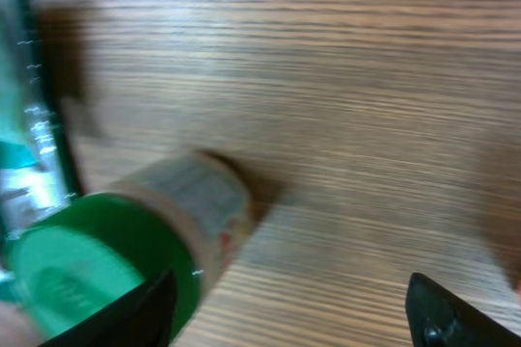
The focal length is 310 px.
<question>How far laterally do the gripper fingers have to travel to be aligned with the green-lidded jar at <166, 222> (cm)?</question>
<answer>4.4 left</answer>
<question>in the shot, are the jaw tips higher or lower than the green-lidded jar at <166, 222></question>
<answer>Lower</answer>
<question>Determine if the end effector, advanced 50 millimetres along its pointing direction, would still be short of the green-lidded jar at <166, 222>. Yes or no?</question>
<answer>No</answer>
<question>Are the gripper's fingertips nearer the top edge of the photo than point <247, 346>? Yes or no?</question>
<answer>Yes</answer>
